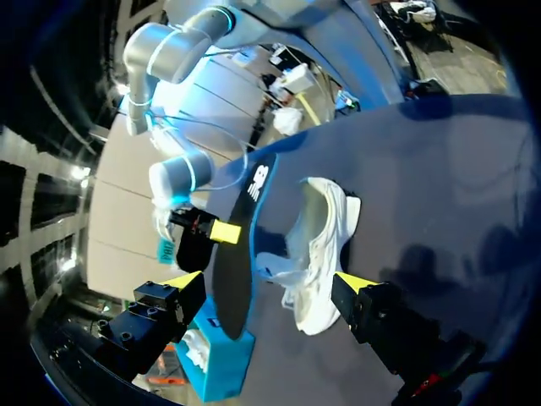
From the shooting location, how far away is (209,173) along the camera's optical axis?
1.482 ft

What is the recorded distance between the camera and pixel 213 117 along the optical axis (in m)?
2.103

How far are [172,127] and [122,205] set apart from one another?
5.921 feet

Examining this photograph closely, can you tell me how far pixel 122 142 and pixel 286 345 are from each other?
227.8cm

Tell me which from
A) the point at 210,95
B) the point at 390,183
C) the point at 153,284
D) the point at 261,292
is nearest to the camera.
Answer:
the point at 153,284

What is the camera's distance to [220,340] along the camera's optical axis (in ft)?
1.157

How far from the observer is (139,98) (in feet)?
1.142

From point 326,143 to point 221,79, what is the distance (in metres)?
2.445

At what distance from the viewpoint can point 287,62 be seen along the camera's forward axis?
1.801 meters

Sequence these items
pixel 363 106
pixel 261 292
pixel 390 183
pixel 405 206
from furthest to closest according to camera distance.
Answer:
pixel 363 106 → pixel 261 292 → pixel 390 183 → pixel 405 206

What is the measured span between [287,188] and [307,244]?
9.16 inches

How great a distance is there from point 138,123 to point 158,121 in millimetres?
84

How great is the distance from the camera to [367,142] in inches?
13.46

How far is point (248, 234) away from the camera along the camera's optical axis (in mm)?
202

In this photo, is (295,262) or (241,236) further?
(295,262)

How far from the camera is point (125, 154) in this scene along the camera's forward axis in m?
1.474

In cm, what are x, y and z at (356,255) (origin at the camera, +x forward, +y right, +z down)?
(29.9, 16.3, 9.1)

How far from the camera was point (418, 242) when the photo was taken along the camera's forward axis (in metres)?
0.212

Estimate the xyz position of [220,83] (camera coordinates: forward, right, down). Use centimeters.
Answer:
(203.5, -69.7, -176.5)

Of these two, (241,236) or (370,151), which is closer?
(241,236)

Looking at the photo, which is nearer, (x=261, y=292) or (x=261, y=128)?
(x=261, y=292)

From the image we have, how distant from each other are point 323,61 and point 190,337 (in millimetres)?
1238

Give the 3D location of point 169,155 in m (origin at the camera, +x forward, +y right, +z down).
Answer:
(0.465, -0.301, -0.157)
